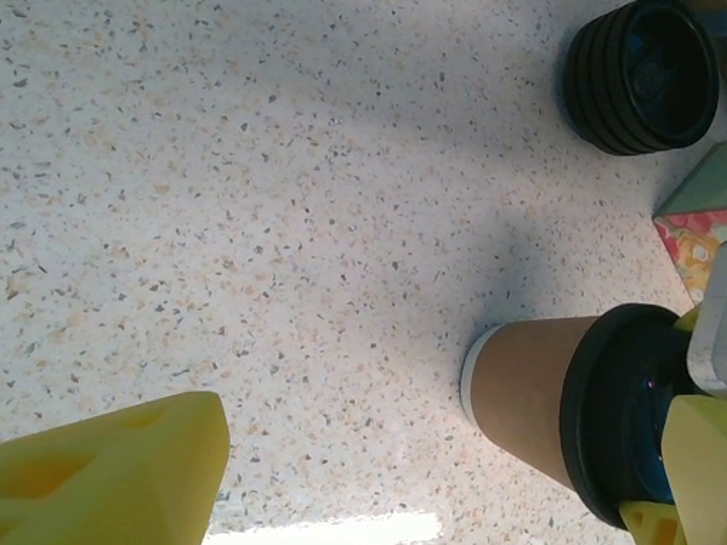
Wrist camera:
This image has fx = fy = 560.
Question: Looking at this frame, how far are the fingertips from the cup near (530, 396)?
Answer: ~15.0 cm

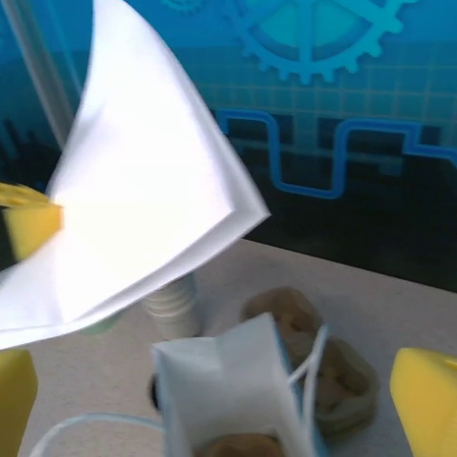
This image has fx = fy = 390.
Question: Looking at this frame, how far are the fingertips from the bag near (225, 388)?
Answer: ~32.0 cm

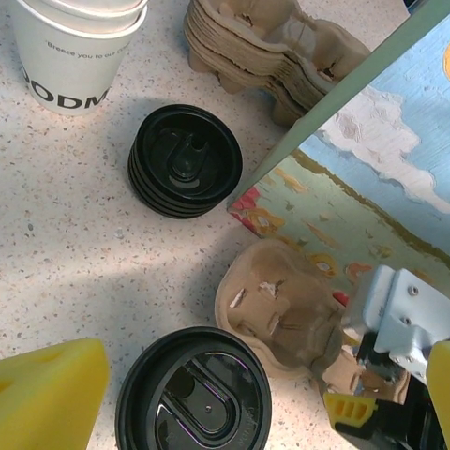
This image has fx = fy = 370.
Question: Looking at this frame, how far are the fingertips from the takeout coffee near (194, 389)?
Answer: ~12.1 cm

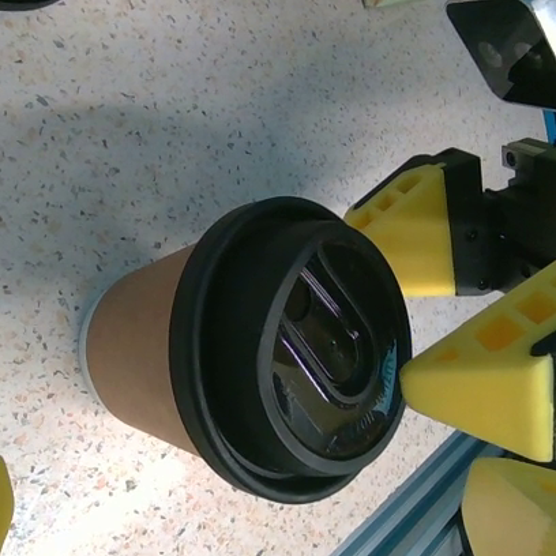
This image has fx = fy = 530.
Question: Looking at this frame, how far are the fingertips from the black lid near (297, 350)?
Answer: ~5.0 cm

